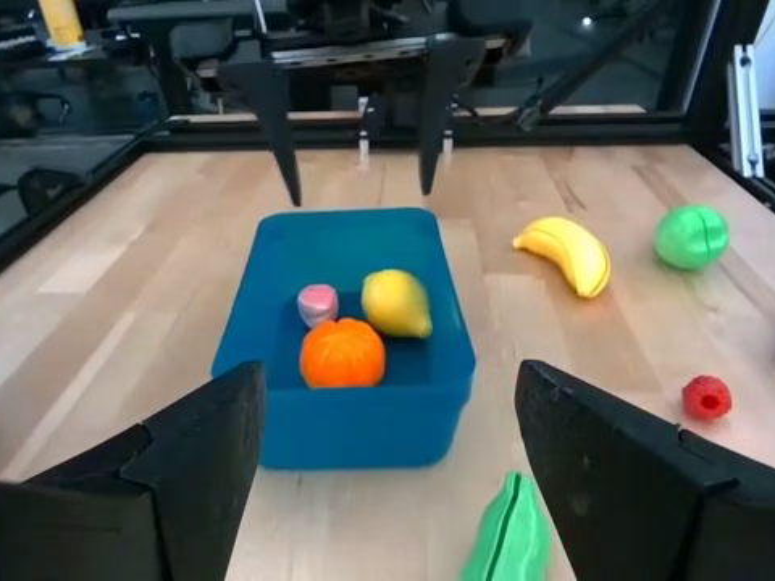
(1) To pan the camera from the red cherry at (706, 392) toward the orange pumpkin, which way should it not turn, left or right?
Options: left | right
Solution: right
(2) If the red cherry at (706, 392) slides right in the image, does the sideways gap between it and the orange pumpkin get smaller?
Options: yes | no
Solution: no
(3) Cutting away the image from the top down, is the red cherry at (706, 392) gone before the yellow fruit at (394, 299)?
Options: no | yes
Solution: no
